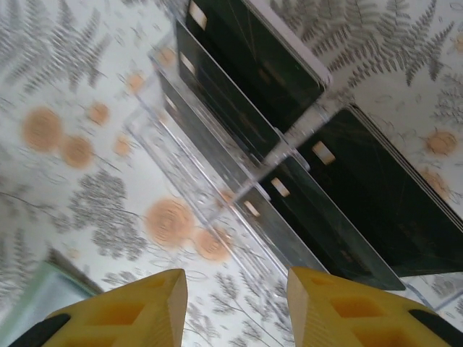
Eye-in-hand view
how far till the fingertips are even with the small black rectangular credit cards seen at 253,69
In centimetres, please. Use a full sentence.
In the gripper's forward direction, the gap from the tips to the small black rectangular credit cards seen at 253,69 measures 8.3cm.
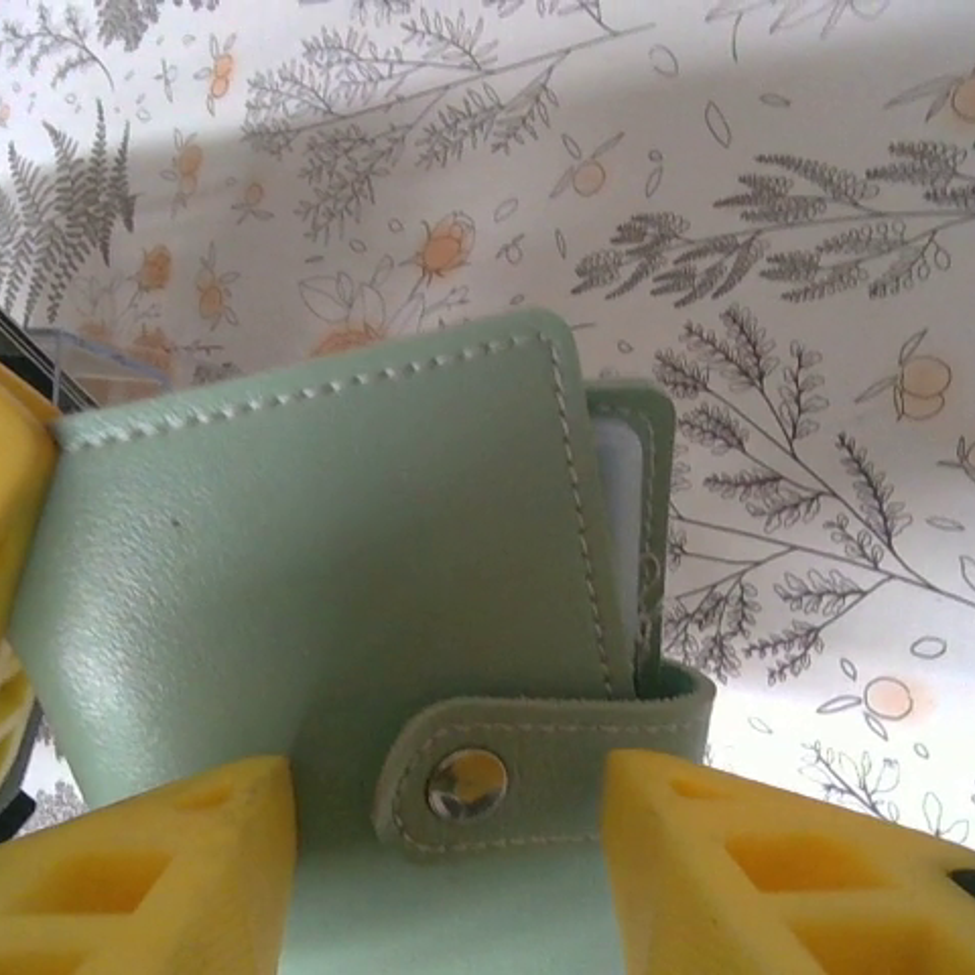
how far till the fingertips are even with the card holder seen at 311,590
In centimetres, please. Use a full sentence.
In the gripper's forward direction, the gap from the tips to the card holder seen at 311,590 measures 0.6cm.
